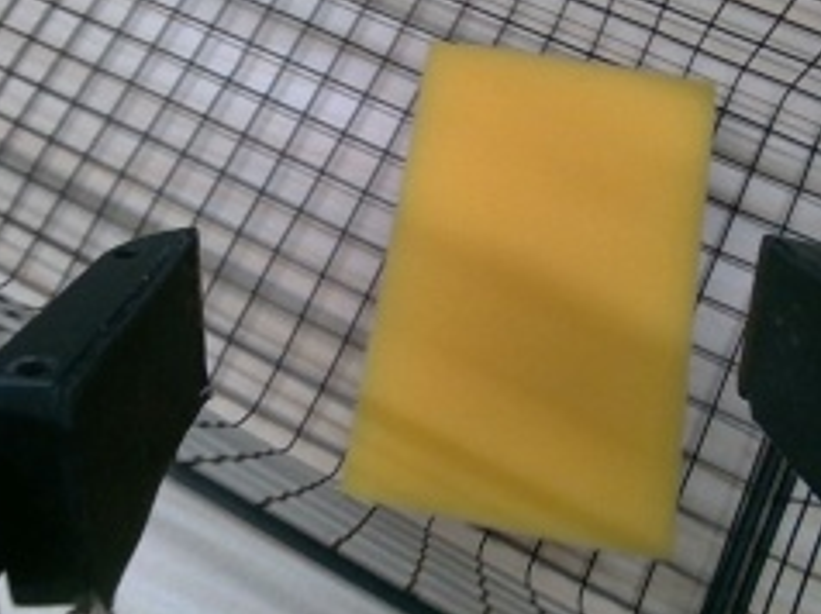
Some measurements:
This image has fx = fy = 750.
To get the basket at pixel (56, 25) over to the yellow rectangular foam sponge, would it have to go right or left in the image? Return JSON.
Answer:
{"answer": "right"}
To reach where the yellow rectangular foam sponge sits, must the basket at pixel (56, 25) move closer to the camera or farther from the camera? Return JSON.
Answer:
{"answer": "closer"}
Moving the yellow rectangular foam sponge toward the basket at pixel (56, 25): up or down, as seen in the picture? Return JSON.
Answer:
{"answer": "up"}
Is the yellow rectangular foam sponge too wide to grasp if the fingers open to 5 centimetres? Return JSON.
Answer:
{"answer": true}
